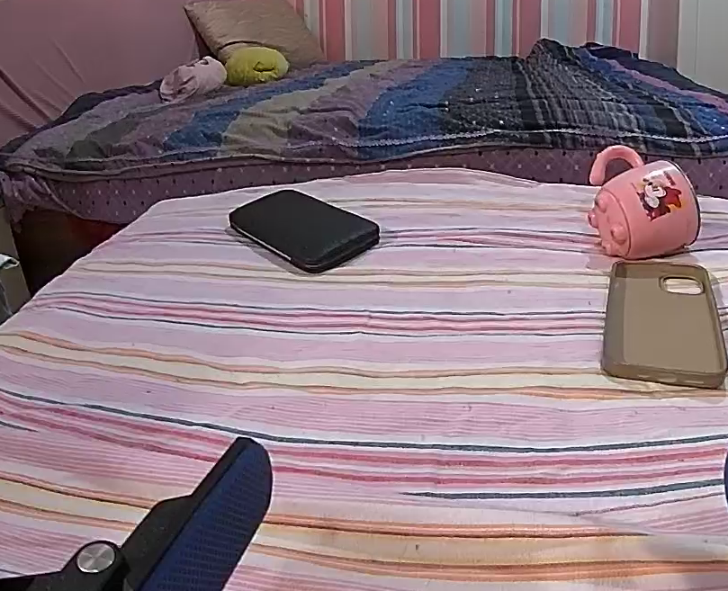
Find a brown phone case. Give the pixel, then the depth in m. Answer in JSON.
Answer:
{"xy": [664, 323], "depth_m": 0.321}

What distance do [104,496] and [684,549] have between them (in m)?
0.263

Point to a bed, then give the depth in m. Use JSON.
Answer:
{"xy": [406, 120], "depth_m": 1.047}

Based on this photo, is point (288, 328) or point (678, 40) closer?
point (288, 328)

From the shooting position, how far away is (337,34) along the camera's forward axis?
2838 mm

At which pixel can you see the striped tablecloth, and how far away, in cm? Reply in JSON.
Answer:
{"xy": [406, 399], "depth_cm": 29.3}

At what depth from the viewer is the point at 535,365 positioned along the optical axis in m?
0.304

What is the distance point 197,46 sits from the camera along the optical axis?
2.408m

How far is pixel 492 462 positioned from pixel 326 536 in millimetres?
84

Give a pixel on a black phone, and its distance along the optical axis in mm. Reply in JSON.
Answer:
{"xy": [304, 230], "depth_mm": 496}

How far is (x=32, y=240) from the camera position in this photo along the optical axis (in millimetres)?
1379

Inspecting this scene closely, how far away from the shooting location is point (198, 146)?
115.4 centimetres

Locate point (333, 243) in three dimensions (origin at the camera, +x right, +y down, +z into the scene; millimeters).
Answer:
(-26, -43, 468)

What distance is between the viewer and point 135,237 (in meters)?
0.563

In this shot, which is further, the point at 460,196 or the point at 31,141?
the point at 31,141

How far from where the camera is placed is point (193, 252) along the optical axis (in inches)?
19.91

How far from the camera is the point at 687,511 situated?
0.194 meters

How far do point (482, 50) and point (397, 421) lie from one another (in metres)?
2.807

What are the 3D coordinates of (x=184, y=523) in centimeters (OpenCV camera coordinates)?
(-3.0, 3.5, 7.9)

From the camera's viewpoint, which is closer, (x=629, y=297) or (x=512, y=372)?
(x=512, y=372)

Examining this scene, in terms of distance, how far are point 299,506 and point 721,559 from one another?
0.178 m
